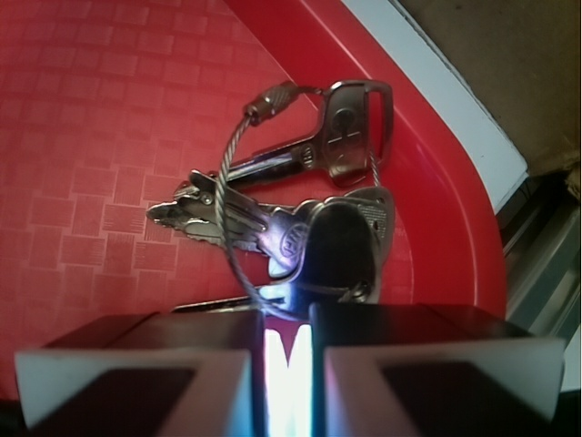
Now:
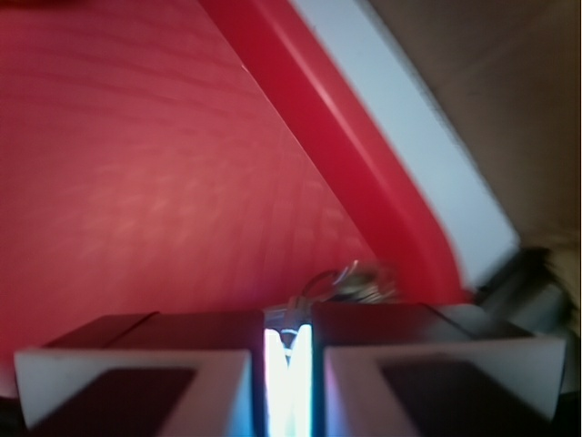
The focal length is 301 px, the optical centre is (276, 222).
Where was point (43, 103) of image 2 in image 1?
out of view
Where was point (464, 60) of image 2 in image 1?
out of view
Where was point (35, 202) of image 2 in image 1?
out of view
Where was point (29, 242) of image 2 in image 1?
out of view
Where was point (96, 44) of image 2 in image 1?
out of view
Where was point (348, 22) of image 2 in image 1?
out of view
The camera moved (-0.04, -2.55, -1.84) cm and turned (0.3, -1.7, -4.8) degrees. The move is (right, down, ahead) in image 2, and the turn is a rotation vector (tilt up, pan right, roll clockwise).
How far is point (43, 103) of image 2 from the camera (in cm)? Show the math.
Match in image 1: out of view, so can't triangulate
Estimated depth ≈ 9.1 cm
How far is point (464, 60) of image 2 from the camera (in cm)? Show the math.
Match in image 1: out of view, so can't triangulate
Estimated depth ≈ 9.4 cm
